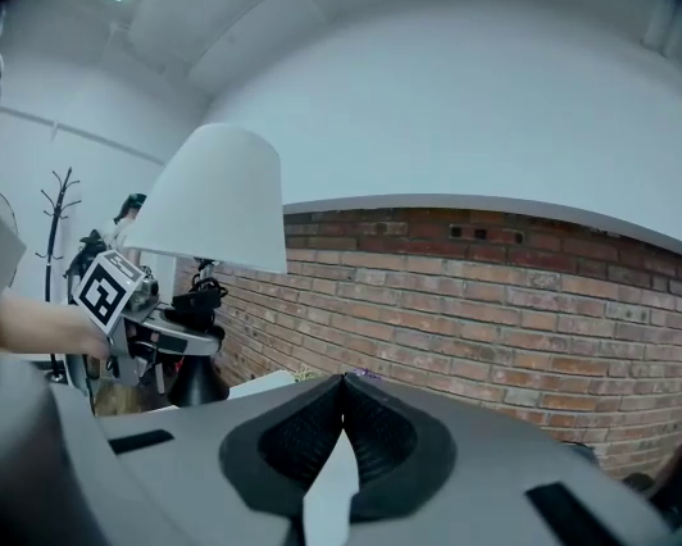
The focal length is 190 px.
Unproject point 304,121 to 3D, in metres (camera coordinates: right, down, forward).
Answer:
(-0.159, -0.646, 0.702)

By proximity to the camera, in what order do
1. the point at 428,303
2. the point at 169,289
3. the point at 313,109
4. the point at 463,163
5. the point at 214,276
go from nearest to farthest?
1. the point at 463,163
2. the point at 428,303
3. the point at 313,109
4. the point at 214,276
5. the point at 169,289

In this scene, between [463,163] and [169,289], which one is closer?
[463,163]

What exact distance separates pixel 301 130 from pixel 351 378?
90.2cm

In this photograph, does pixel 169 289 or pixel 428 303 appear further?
pixel 169 289

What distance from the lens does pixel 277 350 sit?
2.667 ft

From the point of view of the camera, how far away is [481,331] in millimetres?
459

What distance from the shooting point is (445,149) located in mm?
428

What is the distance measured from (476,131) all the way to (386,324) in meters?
0.63

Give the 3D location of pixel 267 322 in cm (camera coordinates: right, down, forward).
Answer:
(-34.4, 22.9, 86.0)

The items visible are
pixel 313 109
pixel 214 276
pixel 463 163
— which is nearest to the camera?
pixel 463 163

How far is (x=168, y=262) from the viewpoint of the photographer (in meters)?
1.58

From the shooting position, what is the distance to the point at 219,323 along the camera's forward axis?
1.07 meters

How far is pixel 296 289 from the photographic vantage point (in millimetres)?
794

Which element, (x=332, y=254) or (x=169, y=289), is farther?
(x=169, y=289)

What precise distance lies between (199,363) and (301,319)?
1.833 ft

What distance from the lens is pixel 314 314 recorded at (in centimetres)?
73.5

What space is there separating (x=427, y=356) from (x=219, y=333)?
0.54 meters

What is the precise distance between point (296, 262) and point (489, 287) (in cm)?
70.0

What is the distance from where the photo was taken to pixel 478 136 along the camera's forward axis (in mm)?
385

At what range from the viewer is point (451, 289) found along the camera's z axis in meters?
0.51

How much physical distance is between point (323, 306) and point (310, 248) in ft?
0.80

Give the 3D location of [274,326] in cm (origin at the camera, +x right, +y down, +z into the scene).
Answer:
(-29.7, 23.8, 83.2)
